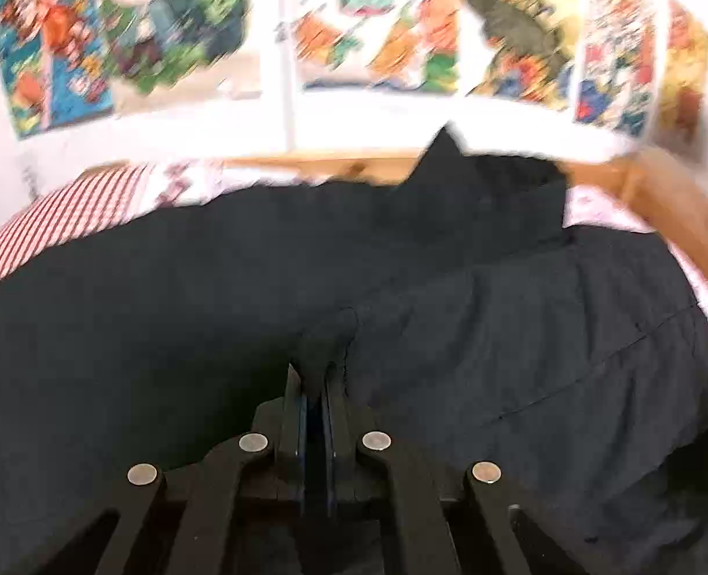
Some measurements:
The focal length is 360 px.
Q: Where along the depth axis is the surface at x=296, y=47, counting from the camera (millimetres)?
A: 441 mm.
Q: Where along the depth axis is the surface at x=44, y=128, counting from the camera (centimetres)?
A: 41.9 cm.
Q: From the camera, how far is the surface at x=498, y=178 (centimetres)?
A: 37.3 cm.
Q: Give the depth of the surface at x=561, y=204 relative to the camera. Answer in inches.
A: 14.1 in.
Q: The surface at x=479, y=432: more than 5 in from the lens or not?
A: Yes.
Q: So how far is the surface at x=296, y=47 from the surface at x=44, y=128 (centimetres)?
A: 48.2 cm.
